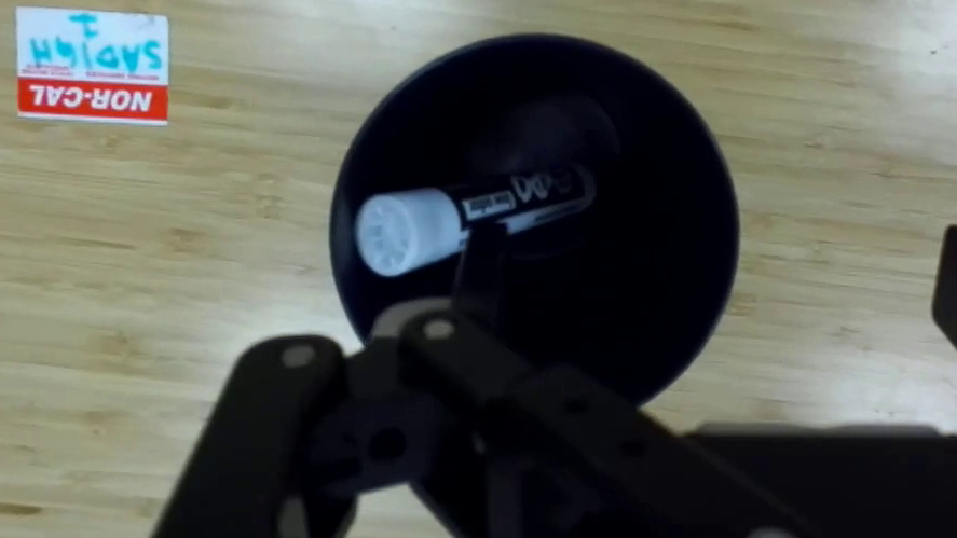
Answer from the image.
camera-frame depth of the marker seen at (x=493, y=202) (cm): 20.1
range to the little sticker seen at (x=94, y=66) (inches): 10.8
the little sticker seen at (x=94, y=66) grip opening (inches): 2.0
